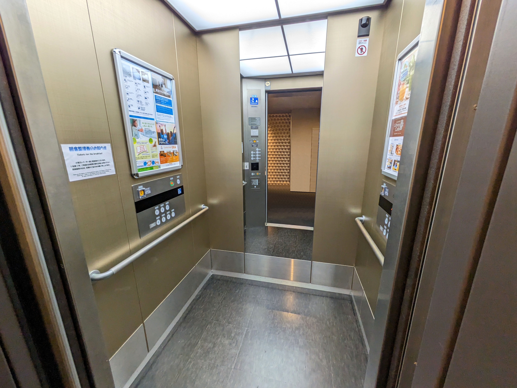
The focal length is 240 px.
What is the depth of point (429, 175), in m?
0.73
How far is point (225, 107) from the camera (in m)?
2.04
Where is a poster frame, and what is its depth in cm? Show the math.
Location: (393, 105)
Edge pixels: (382, 174), (419, 34)
Size in the image = √((419 − 382)² + (174 − 34)²) = 145 px
True size ≈ 85.1 cm
Distance = focal length × true size / size in the image = 240 × 85.1 / 145 = 140.9 cm
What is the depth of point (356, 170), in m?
1.91
